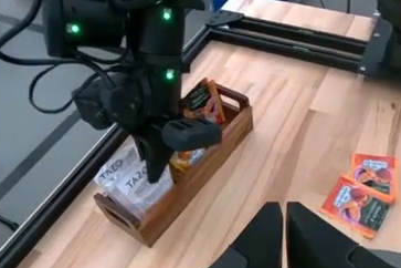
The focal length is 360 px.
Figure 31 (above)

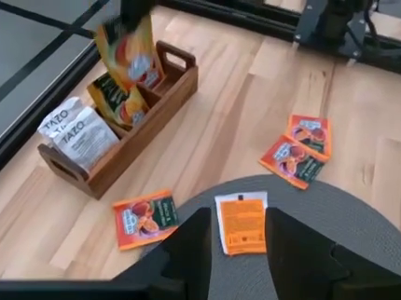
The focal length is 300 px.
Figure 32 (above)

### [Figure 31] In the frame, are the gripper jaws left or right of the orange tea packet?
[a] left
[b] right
a

